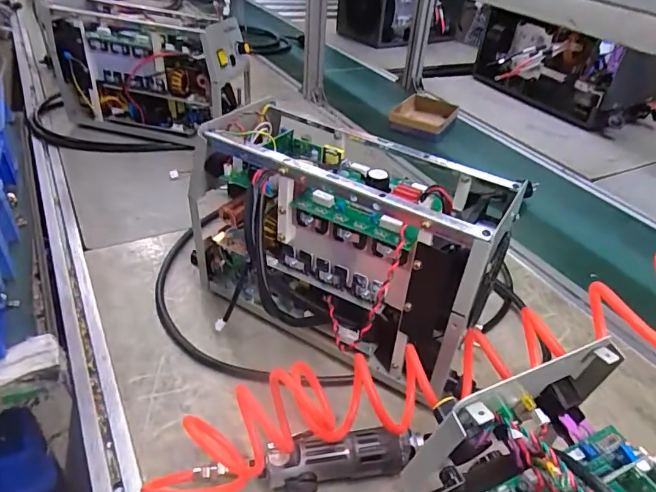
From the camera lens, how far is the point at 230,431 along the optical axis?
48.4 cm

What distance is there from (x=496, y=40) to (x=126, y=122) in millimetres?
1143

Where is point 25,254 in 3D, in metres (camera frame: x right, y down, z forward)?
(-0.426, 0.012, 0.689)

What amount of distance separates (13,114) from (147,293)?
0.68 meters

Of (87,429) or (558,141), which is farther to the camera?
(558,141)

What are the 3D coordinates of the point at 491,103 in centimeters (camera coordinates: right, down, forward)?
(53.9, -46.7, 149.3)

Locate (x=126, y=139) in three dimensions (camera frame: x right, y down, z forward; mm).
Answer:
(-432, -230, 1033)

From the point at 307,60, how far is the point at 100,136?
54.1cm

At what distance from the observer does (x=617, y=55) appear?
133.5 centimetres

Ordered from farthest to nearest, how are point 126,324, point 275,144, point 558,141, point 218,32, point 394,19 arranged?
1. point 394,19
2. point 558,141
3. point 218,32
4. point 126,324
5. point 275,144

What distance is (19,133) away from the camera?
1021 mm

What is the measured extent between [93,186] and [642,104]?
1445mm

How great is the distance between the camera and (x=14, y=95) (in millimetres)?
1162

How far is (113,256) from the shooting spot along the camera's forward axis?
0.71 metres

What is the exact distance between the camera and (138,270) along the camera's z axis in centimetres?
68.7

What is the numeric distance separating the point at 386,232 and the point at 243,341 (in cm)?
24.9

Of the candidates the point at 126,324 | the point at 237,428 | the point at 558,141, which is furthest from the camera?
the point at 558,141

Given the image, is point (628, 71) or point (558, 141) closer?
point (628, 71)

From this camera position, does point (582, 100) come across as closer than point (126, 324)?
No

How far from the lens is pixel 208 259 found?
63.5 centimetres

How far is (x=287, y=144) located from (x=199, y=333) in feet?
0.84

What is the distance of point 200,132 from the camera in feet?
1.70

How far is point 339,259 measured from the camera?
1.647ft
